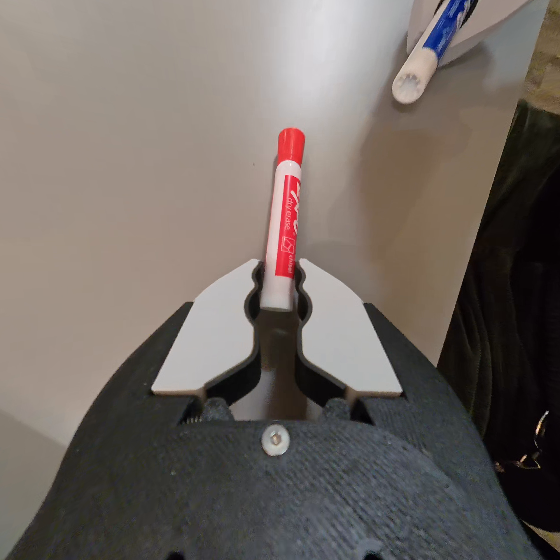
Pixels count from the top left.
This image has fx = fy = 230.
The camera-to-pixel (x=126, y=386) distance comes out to 6.4 cm.
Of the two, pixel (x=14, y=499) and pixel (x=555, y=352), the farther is pixel (x=555, y=352).
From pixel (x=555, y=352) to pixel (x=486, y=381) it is 5.5 cm.
